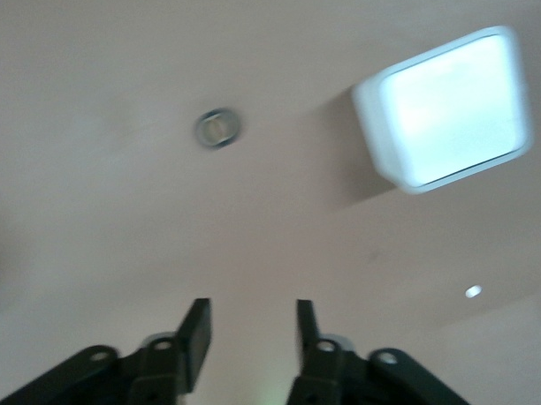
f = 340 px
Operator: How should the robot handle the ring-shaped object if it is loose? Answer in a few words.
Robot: Grip gently by its outer edge.
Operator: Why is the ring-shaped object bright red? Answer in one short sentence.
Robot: It isn't bright red; the ring looks grey.
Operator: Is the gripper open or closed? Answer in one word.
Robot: Open
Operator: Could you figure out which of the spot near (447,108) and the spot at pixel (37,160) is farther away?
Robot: the spot at pixel (37,160)
